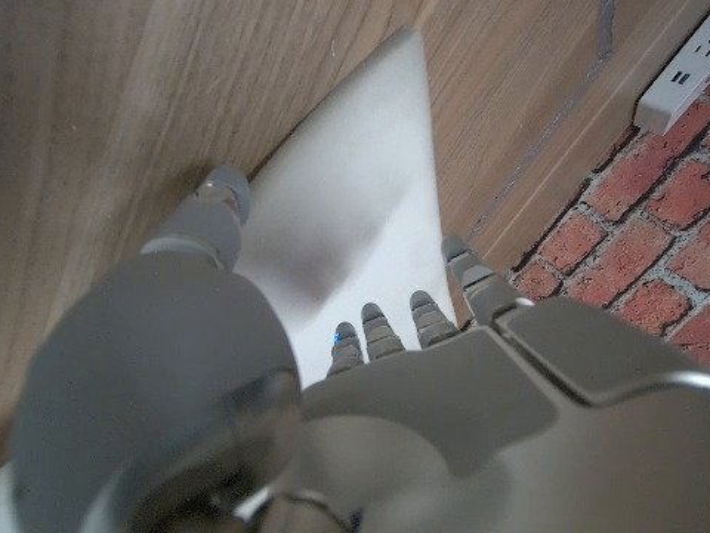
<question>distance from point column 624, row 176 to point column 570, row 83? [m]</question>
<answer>The distance is about 0.314 metres.</answer>
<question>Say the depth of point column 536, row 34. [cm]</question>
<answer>Estimated at 24.3 centimetres.</answer>
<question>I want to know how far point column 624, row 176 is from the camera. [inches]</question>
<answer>It's about 21.3 inches away.</answer>
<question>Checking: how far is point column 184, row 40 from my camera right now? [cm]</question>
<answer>It's about 11.5 centimetres away.</answer>
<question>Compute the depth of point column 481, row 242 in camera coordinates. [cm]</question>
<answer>Looks like 43.1 centimetres.</answer>
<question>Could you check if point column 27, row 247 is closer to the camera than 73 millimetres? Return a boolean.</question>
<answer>false</answer>
